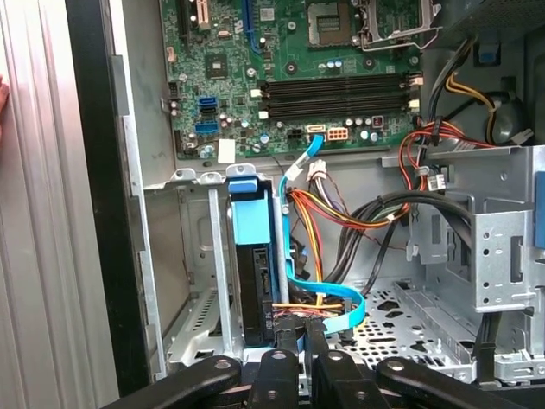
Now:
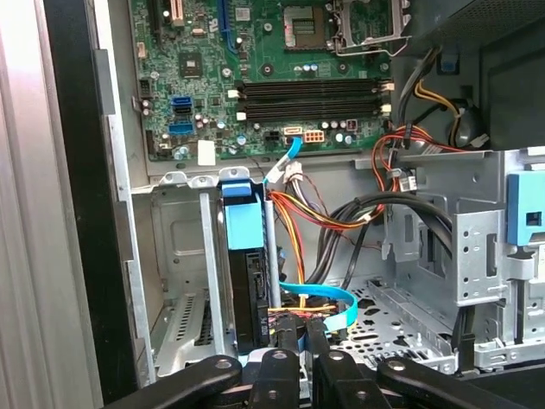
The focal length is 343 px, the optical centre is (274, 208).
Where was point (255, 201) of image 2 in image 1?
[262, 197]
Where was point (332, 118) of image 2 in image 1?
[357, 114]
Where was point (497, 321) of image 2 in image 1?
[525, 331]
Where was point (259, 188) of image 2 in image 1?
[267, 185]
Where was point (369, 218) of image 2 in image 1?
[392, 217]
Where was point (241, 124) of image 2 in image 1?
[264, 123]
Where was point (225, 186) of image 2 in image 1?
[232, 182]
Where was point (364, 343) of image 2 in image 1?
[379, 346]
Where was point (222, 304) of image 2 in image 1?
[230, 297]
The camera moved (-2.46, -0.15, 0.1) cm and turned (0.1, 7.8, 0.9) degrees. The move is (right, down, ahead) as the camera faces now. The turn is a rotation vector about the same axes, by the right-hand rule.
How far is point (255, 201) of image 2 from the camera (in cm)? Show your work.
Match in image 1: (262, 197)
Lens distortion: small
Without the rotation = (262, 197) rotated by (-0.1, -7.8, -0.9) degrees = (215, 198)
Shift in x = 215 - 255 = -40 px
Pixels from centre = 215 - 274 = -59 px
Depth = (focal length * move right - pixels from centre * move ahead) / shift = (343 * (-2.46) - (-59) * 0.1) / (-40) = (-843.78 - (-5.9)) / (-40) = -837.88 / (-40) = 20.9 cm
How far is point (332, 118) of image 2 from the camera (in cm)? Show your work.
Match in image 1: (357, 114)
Lens distortion: small
Without the rotation = (357, 114) rotated by (-0.1, -7.8, -0.9) degrees = (307, 116)
Shift in x = 307 - 332 = -25 px
Pixels from centre = 307 - 274 = 33 px
Depth = (focal length * move right - pixels from centre * move ahead) / shift = (343 * (-2.46) - 33 * 0.1) / (-25) = (-843.78 - 3.3) / (-25) = -847.08 / (-25) = 33.9 cm
